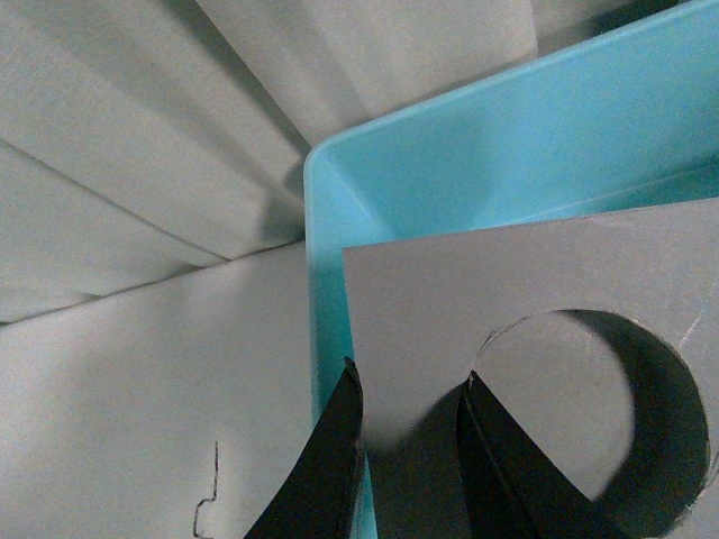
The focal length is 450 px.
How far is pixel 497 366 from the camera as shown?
0.326 feet

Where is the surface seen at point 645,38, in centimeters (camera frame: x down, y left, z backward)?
(-8.6, -10.3, -16.0)

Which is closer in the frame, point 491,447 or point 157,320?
point 491,447

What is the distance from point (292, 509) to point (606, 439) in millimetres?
74

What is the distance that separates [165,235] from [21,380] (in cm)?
20.3

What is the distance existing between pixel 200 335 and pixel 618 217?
29.5cm

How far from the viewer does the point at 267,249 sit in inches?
13.36

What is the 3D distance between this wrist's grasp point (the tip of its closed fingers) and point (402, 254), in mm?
26

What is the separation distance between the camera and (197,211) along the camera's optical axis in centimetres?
27.6

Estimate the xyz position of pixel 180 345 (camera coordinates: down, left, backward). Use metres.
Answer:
(0.052, 0.134, -0.335)

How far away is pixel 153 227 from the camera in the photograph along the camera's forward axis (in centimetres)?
29.8

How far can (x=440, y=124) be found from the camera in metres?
0.187

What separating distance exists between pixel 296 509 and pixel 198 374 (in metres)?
0.279

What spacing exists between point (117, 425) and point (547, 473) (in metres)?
0.345

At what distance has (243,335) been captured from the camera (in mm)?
317

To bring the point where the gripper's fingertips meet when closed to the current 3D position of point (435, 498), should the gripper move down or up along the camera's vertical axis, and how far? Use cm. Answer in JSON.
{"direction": "down", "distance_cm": 2.3}

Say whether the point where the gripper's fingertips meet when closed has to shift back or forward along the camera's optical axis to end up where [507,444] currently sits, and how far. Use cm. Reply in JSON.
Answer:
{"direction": "back", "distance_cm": 2.7}

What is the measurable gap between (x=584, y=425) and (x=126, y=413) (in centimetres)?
32.9

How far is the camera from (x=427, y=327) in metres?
0.097

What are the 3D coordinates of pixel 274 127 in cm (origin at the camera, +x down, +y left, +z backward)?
(-7.5, 4.2, -22.4)

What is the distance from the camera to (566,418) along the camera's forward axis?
0.327 feet

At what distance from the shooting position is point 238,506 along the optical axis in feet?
0.865

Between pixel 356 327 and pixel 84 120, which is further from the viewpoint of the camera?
pixel 84 120

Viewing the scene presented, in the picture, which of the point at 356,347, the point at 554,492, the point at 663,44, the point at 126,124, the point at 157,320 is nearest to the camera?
the point at 554,492

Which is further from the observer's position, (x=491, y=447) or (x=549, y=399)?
(x=549, y=399)

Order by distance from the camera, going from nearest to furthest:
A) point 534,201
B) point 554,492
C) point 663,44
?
point 554,492
point 663,44
point 534,201

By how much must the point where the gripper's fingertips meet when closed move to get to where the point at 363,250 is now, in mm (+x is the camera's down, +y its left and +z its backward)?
(-27, 8, -2)
